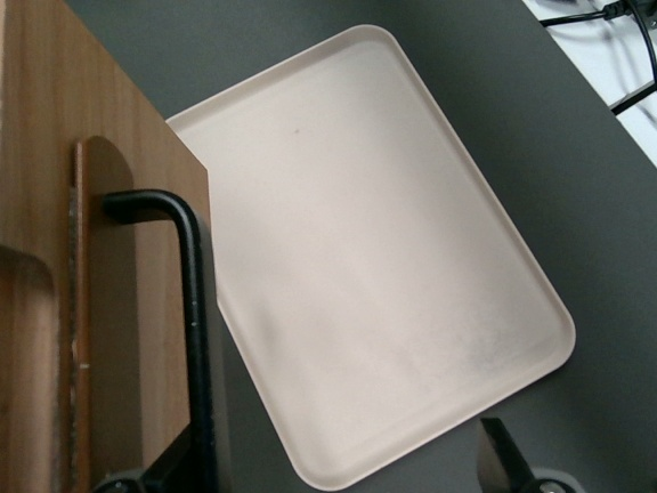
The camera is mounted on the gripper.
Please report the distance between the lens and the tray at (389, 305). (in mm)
about 401 mm
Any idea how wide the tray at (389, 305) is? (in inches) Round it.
about 11 in
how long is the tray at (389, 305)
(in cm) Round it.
about 39 cm
